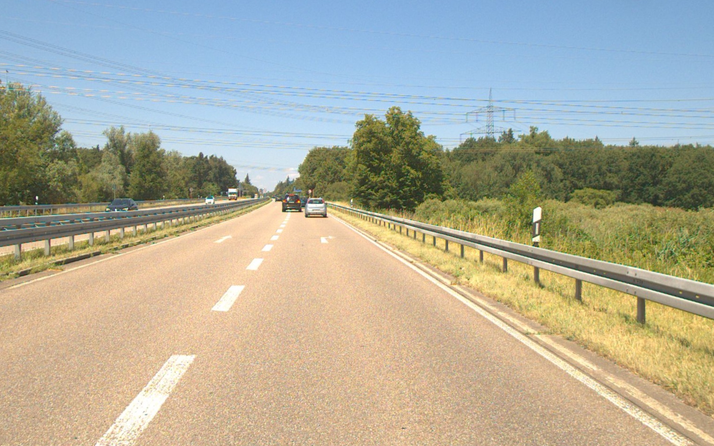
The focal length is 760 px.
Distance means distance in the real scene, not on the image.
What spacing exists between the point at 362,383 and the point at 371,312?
3.93 m

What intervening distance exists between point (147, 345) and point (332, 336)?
2.03 metres

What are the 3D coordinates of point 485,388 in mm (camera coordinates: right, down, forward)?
(1060, 1302, 6362)

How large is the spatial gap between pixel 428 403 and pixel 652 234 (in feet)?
78.9

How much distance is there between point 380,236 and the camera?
3012cm

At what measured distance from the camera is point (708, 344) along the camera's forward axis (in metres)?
7.68

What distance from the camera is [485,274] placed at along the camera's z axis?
47.1 ft

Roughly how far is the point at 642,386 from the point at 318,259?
13024 millimetres

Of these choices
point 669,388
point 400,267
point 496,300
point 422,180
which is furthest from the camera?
point 422,180

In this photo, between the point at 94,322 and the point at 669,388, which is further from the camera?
the point at 94,322

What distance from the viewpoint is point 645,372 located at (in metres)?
6.87

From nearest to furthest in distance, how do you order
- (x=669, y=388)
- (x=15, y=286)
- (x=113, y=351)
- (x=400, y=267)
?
(x=669, y=388) < (x=113, y=351) < (x=15, y=286) < (x=400, y=267)

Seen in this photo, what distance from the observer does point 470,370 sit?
22.6 feet

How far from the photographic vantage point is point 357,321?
9.51 m

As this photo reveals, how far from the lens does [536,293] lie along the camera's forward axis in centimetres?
1167

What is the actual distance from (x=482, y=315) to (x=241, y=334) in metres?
3.32

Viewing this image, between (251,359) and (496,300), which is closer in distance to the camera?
(251,359)

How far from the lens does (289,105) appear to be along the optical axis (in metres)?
63.3

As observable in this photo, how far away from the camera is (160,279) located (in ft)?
46.3

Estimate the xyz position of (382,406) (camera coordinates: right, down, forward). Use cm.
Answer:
(19, 132, 582)

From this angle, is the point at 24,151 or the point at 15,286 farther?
the point at 24,151

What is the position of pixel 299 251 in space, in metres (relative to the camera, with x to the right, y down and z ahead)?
(-1.64, 0.78, 21.76)

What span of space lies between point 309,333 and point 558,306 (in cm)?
351
